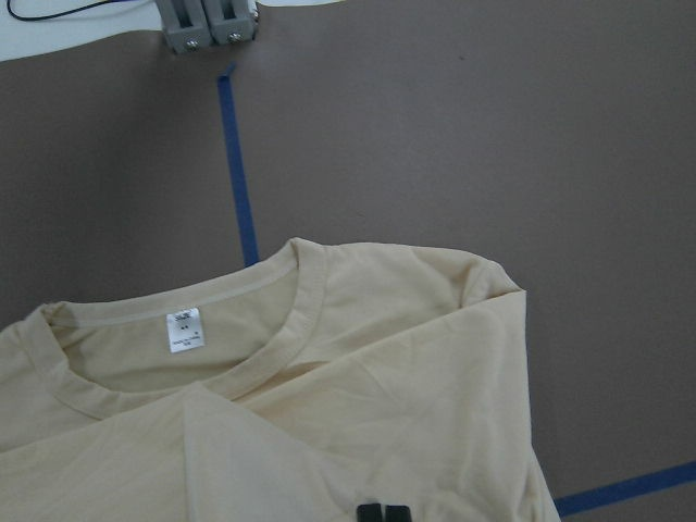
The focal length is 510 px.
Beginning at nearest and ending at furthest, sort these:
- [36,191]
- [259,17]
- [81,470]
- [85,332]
[81,470]
[85,332]
[36,191]
[259,17]

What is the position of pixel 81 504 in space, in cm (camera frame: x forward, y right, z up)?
(26.9, -14.3, -12.8)

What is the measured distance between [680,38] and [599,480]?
1.141ft

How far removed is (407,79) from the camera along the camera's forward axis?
0.389 m

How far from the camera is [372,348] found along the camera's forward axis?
0.319m

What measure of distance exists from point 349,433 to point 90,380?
0.163 meters

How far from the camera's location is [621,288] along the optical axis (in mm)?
334

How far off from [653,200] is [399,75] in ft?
0.672

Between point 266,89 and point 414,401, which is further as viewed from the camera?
point 266,89

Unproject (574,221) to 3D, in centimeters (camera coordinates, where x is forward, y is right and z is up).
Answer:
(35.0, 15.7, 3.0)

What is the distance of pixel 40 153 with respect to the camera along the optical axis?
1.200ft

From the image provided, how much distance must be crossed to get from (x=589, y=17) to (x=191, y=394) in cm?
41.5

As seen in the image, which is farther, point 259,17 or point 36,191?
point 259,17

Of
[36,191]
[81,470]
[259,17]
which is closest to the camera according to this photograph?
[81,470]

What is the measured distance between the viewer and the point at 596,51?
0.399m

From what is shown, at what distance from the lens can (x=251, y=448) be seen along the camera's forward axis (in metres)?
0.272

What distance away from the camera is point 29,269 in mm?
337

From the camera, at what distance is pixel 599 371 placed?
317mm

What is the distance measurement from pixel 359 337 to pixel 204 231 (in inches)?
5.05

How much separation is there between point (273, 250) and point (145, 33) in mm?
213

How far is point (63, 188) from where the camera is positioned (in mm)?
357

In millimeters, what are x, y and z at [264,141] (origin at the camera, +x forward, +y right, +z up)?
(370, -61, 89)
